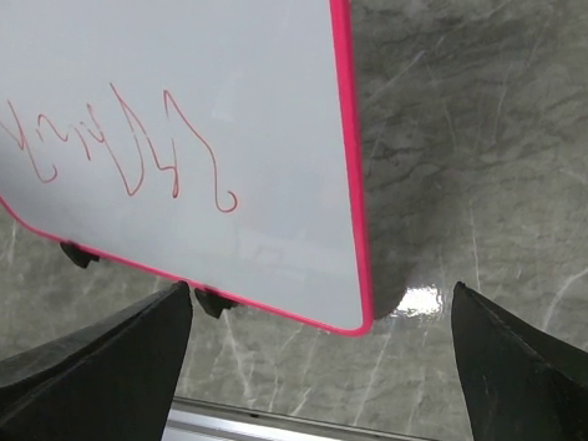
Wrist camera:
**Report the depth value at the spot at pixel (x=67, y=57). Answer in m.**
0.269

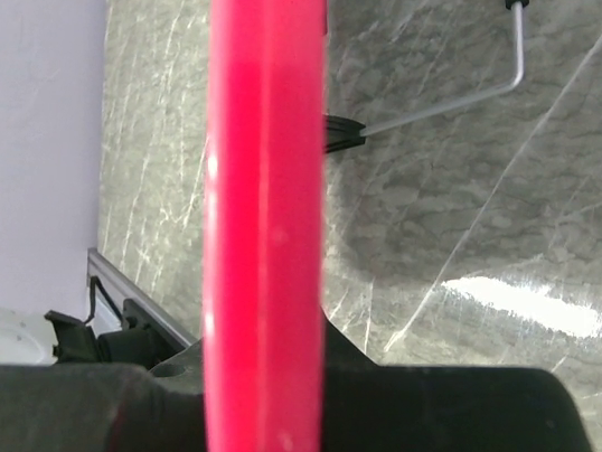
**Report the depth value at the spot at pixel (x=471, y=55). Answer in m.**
0.244

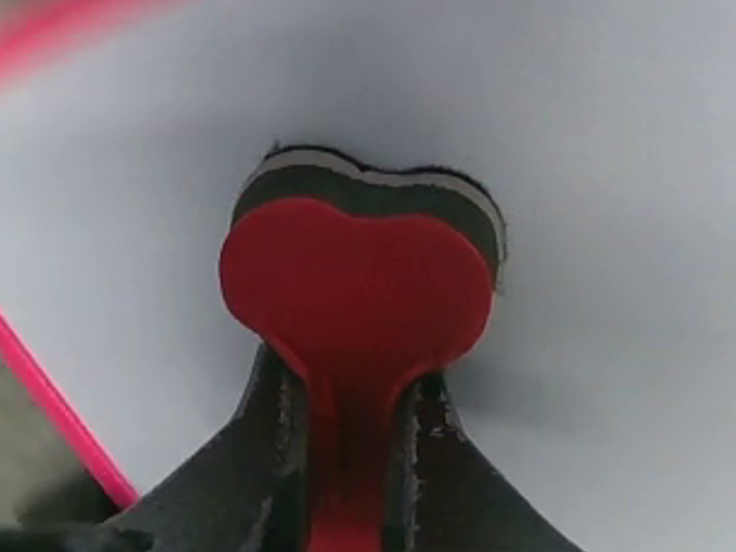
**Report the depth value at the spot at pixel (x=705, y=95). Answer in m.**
0.133

